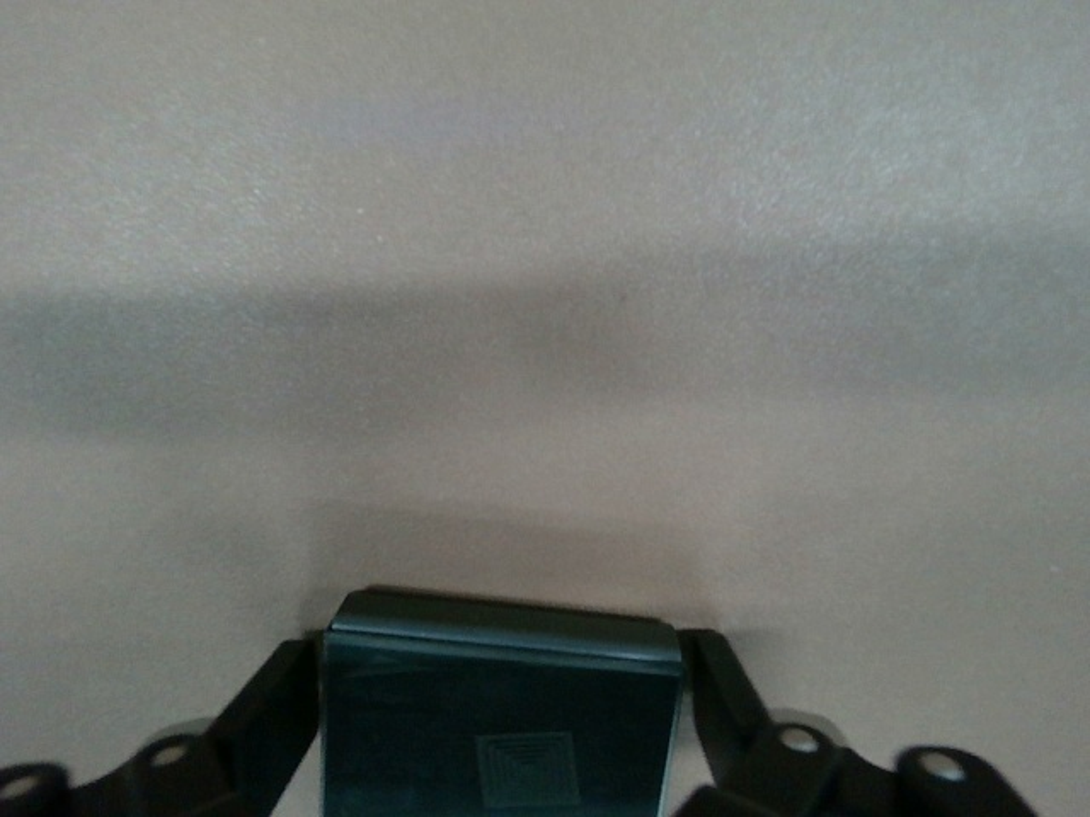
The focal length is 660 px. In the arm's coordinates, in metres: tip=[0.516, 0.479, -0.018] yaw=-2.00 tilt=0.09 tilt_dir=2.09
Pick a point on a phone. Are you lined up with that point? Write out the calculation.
Phone: at (501, 722)
Spot straight below the gripper: (505, 650)
Offset right in the picture ≈ 0.003 m
Offset up in the picture ≈ 0.006 m, after correcting for the viewing angle (in raw pixels, the point is below the landing spot)
Picture right, in the arm's axes = (cos(yaw), sin(yaw)) = (cos(-2.00), sin(-2.00)) = (-0.416, -0.909)
Picture up, in the arm's axes = (-sin(yaw), cos(yaw)) = (0.909, -0.416)
Move = offset right × picture right + offset up × picture up = 0.003 × (-0.416, -0.909) + 0.006 × (0.909, -0.416) = (0.004, -0.005) m
New position = tip + move = (0.516, 0.479) + (0.004, -0.005) = (0.520, 0.474) m
Distance to move = √(0.004² + (-0.005)²) = 0.006 m
Lined up (within 0.02 m)? 0.006 < 0.02, so yes
